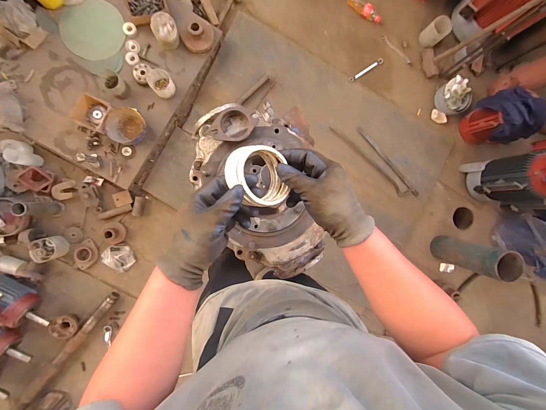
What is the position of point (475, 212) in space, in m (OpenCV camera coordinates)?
(1.284, 0.045, 1.594)

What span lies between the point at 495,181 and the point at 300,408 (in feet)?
5.602

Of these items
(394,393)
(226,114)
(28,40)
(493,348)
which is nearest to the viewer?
(394,393)

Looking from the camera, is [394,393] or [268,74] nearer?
[394,393]

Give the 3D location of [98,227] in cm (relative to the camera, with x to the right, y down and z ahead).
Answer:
(-90.9, 11.5, 134.8)

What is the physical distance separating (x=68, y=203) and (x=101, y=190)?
163mm

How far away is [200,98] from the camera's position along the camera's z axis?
4.637ft

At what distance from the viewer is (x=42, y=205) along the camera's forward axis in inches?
50.39

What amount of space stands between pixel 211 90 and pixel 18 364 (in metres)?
1.719

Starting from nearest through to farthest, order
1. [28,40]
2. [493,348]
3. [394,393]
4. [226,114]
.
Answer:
1. [394,393]
2. [493,348]
3. [226,114]
4. [28,40]

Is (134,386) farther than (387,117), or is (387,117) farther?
(387,117)

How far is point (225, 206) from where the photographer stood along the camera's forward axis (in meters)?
0.334

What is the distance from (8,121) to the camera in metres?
1.185

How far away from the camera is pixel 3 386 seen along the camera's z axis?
4.195ft

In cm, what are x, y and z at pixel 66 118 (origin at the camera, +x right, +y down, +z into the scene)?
(-103.0, -43.3, 129.5)

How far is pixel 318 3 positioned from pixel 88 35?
49.10 inches

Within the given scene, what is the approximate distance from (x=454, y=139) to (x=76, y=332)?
7.728ft

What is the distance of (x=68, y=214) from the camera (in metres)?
1.311

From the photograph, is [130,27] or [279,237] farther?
[130,27]

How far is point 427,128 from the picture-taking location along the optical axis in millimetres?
1565

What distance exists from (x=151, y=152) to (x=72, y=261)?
2.232 ft

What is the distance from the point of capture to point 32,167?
124.0cm

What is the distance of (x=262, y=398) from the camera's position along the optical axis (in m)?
0.259
